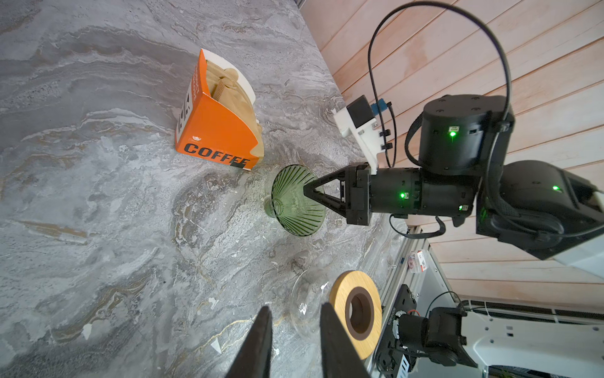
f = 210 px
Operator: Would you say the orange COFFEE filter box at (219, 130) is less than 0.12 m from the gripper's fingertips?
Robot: No
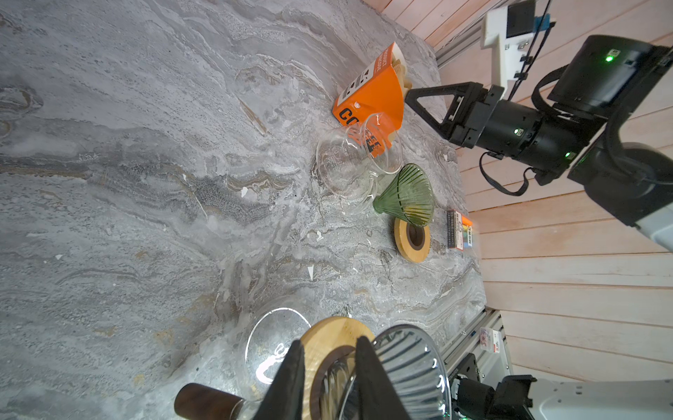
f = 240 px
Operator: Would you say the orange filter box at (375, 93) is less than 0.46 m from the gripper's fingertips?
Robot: Yes
